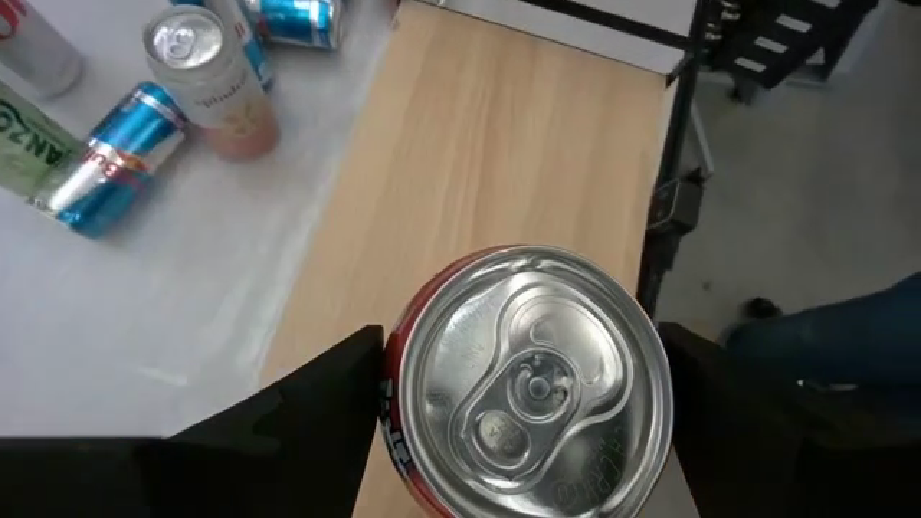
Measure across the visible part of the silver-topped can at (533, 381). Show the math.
Real span ≈ 5.4 cm
Edge pixels: (382, 381), (669, 381)
Apparent span = 669 − 382 = 287 px
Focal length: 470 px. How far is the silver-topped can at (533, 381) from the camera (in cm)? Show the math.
Distance from the camera = focal length × real span ÷ apparent span = 470 × 5.4 ÷ 287 = 8.8 cm
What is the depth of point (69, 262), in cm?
39.1
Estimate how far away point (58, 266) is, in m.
0.389
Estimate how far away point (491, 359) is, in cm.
8.7
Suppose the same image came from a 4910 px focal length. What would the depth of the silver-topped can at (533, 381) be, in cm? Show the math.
Distance from the camera = focal length × real span ÷ apparent span = 4910 × 5.4 ÷ 287 = 92.4 cm
